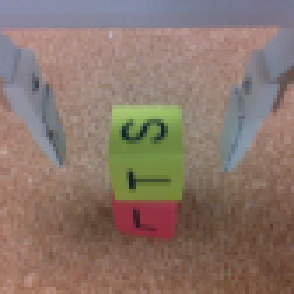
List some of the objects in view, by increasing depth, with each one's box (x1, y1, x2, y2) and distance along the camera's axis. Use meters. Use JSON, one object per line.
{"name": "green letter block", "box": [108, 105, 186, 200], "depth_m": 0.172}
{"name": "red letter block", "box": [112, 196, 178, 238], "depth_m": 0.203}

